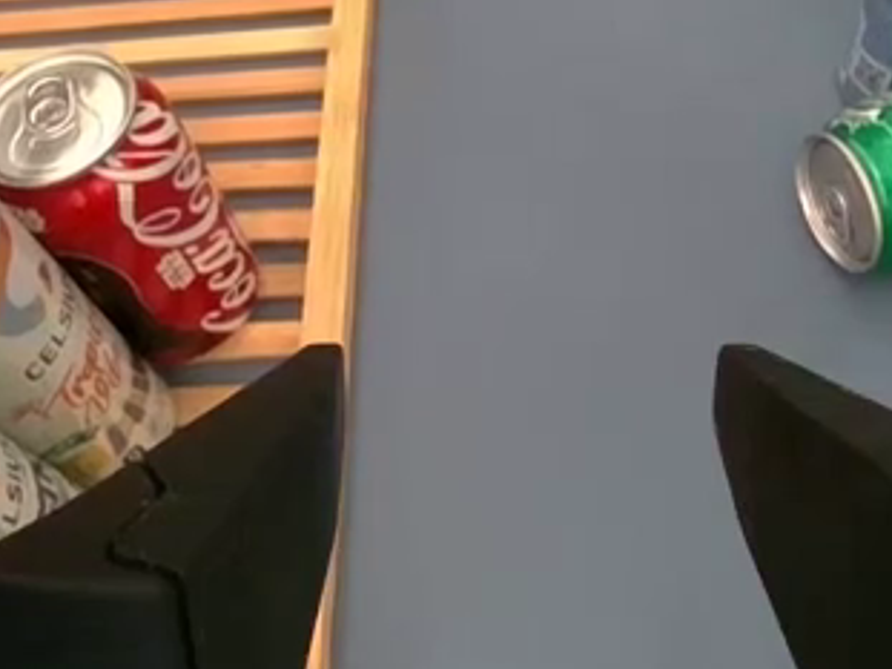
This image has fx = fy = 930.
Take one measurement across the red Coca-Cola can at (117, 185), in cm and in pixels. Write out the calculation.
Real size: about 12.6 cm
Opposite edges: (15, 71), (239, 322)
Apparent size = sqrt((239 - 15)^2 + (322 - 71)^2) = 336 px
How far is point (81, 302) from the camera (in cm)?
29.7
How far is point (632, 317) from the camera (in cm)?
37.3
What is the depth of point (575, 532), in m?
0.330
